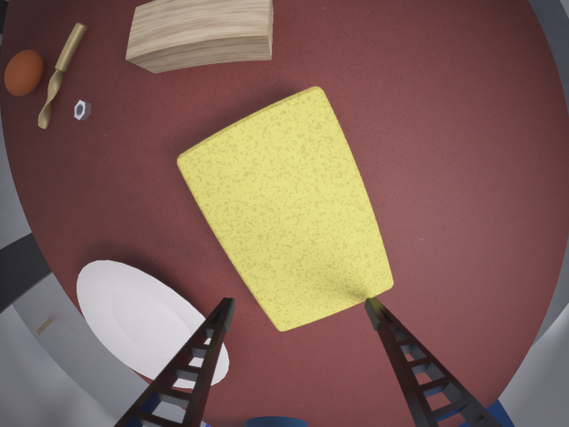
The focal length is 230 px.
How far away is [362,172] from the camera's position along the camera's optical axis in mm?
121

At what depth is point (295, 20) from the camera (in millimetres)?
94

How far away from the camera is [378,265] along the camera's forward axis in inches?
4.34

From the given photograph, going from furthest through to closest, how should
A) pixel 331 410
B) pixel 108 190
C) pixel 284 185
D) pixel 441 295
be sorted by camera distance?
pixel 331 410 → pixel 441 295 → pixel 108 190 → pixel 284 185

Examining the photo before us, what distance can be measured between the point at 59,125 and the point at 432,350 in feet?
1.334

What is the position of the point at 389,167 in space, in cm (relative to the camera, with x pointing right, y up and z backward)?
(6.1, 2.7, -11.9)

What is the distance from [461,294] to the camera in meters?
0.150

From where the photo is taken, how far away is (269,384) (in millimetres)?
179

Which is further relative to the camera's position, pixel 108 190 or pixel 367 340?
pixel 367 340

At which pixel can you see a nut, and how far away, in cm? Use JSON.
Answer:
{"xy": [79, 109], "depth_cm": 10.1}

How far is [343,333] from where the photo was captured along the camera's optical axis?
15.6 cm

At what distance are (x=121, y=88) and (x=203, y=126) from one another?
0.070 m

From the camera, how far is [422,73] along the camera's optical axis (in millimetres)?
101

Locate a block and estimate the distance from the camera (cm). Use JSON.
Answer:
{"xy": [200, 33], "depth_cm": 7.1}

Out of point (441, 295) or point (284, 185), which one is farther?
point (441, 295)

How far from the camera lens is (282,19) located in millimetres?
94

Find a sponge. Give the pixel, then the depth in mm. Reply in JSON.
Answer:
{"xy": [291, 209], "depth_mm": 101}

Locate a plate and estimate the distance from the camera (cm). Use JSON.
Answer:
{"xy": [140, 319], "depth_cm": 15.0}

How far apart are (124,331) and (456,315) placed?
320 mm

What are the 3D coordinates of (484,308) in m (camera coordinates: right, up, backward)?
(0.216, -0.103, -0.159)

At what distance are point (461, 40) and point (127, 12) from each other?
0.238m
